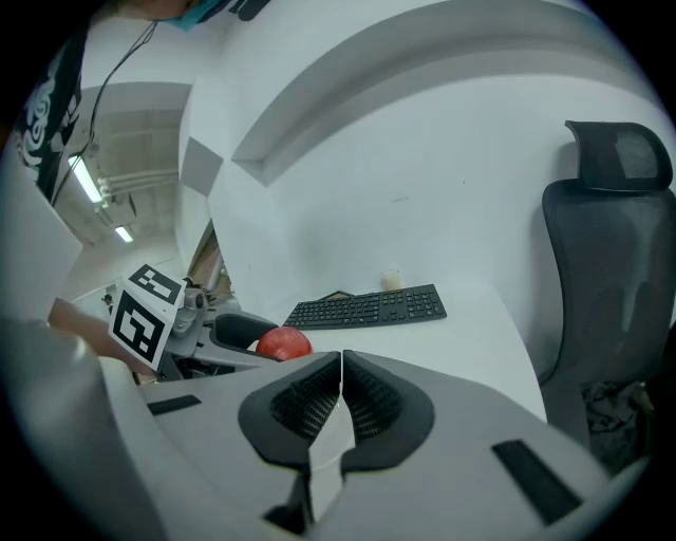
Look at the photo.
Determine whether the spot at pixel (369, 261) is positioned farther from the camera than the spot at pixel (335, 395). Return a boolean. True
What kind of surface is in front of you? It is a smooth white tabletop next to a white wall.
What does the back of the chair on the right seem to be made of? Black mesh fabric
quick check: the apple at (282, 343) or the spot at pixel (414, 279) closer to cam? The apple at (282, 343).
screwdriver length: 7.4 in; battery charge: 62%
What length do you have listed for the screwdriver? 7.4 in
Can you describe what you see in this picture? Past a gripper with dark ribbed fingers, a black keyboard and a round red object are by a white table, with a black office chair on the right and black-and-white square markers on the left.
